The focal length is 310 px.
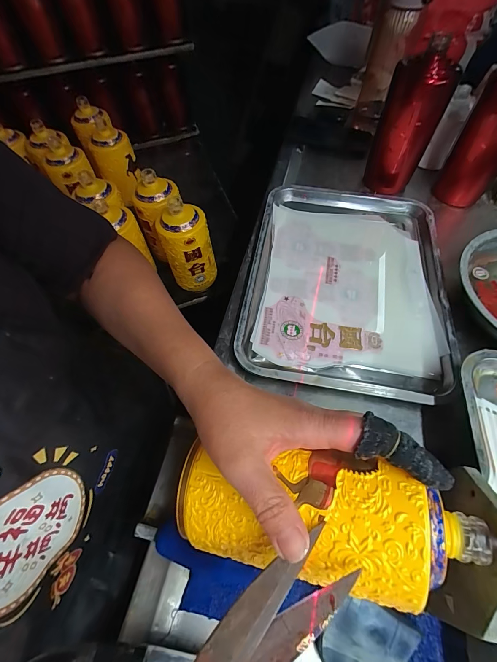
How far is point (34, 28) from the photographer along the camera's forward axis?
77.7cm

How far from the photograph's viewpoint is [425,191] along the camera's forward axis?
0.56 m

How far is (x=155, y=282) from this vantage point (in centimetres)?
30.0

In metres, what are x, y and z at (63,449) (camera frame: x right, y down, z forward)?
(-0.126, 0.081, 0.214)

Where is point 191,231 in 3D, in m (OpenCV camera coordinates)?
(-0.096, -0.168, 0.532)

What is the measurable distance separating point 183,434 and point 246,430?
0.455 feet

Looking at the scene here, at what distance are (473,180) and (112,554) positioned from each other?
69.0cm

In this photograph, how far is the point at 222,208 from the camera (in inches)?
31.92

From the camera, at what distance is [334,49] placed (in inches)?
29.36

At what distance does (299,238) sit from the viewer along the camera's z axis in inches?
18.97

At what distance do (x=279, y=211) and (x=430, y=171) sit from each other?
0.31 m

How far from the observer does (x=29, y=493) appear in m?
0.20

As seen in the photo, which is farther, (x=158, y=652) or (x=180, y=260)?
(x=180, y=260)

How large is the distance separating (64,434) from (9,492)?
0.134 feet

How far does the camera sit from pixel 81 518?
244 mm

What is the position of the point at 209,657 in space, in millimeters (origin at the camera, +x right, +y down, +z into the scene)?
(-19, 154, 148)

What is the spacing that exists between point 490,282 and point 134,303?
1.500 ft

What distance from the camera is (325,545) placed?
178 millimetres

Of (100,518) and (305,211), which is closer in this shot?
(100,518)

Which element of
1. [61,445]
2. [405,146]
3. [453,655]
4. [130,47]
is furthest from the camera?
[130,47]

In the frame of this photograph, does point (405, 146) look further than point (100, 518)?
Yes

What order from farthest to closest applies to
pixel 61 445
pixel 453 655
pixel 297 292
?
1. pixel 297 292
2. pixel 453 655
3. pixel 61 445

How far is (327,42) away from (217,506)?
97.8cm
